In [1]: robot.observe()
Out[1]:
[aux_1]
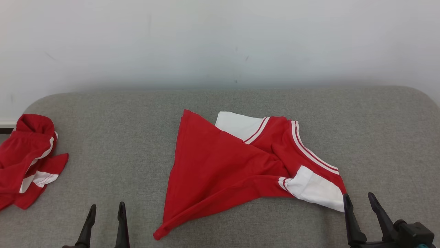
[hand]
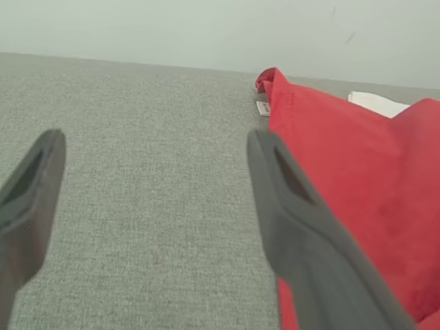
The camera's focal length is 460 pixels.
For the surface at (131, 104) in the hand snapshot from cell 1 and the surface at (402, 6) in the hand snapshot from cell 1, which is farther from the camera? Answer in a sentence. It's the surface at (402, 6) in the hand snapshot from cell 1.
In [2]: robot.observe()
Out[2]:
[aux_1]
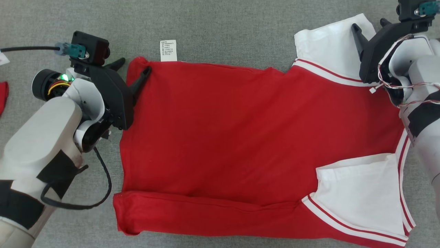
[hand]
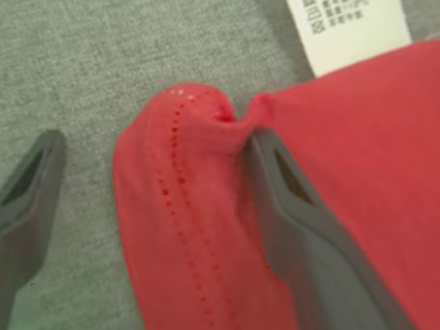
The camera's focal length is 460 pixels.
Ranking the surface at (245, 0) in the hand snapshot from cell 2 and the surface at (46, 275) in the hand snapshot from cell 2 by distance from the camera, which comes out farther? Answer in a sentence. The surface at (245, 0) in the hand snapshot from cell 2 is the farther one.
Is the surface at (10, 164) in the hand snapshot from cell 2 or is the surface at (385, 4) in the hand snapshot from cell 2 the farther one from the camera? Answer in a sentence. The surface at (385, 4) in the hand snapshot from cell 2 is the farther one.
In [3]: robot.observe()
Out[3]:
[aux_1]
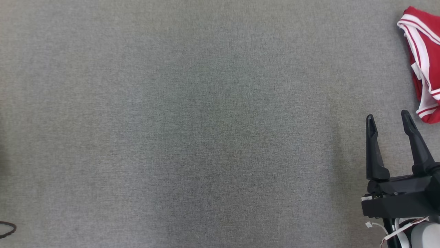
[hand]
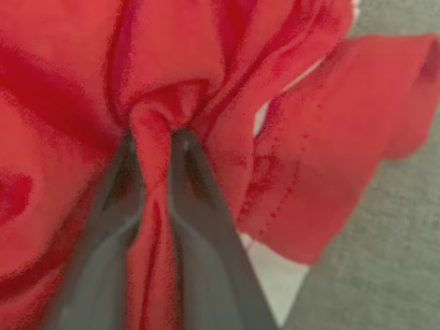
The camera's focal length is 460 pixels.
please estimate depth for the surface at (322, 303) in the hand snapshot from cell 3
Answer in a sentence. I'd estimate 94 mm.
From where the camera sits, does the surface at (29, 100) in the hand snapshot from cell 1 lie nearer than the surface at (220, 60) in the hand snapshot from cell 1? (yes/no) Yes.
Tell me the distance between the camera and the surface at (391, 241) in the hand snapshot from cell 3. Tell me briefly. Around 98 mm.
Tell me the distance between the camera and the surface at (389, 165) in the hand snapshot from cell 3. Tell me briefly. Looks like 102 mm.
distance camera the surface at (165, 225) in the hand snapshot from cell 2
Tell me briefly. Roughly 94 mm.
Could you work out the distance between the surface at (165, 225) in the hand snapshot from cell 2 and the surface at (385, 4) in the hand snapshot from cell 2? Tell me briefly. Approximately 75 mm.
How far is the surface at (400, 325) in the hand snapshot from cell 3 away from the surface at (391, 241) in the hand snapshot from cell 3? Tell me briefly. ~16 mm
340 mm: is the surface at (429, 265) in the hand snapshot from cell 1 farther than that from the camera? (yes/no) No.
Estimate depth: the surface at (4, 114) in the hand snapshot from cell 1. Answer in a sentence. Its depth is about 325 mm.
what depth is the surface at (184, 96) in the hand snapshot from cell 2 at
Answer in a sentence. It's about 101 mm away.
